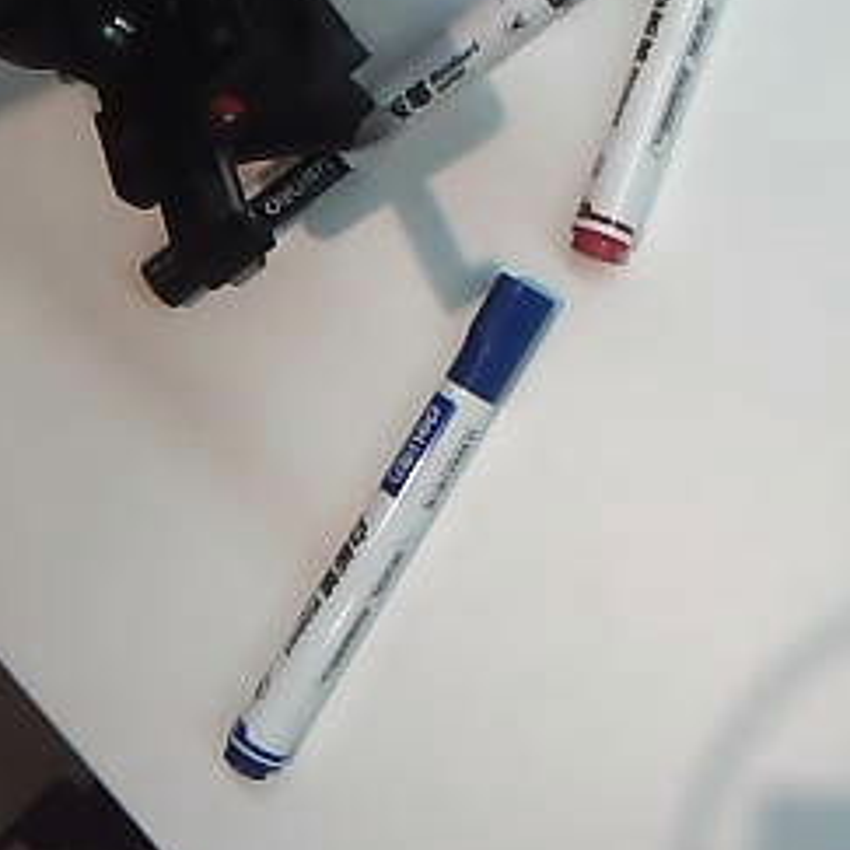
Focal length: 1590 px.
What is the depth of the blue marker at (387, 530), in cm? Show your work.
Physical span: about 14.4 cm
Edge pixels: (245, 775), (531, 286)
Span in pixels = sqrt((531 - 245)^2 + (775 - 286)^2) = 566 px
Depth = focal length * physical span / span in pixels = 1590 * 14.4 / 566 = 40.5 cm
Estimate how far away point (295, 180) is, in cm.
42.7
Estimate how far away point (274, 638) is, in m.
0.421
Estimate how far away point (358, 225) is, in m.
0.432
